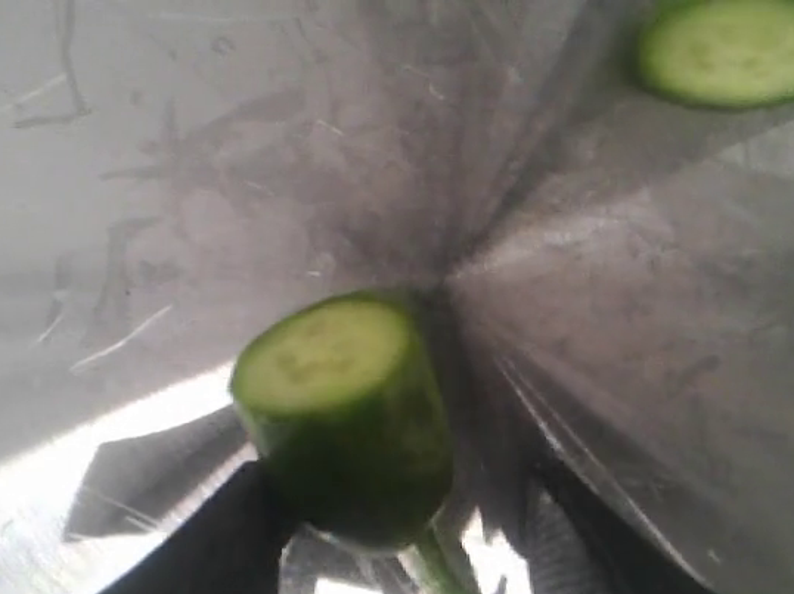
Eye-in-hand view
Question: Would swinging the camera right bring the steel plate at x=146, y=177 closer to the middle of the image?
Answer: no

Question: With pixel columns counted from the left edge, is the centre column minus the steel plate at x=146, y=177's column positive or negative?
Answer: positive

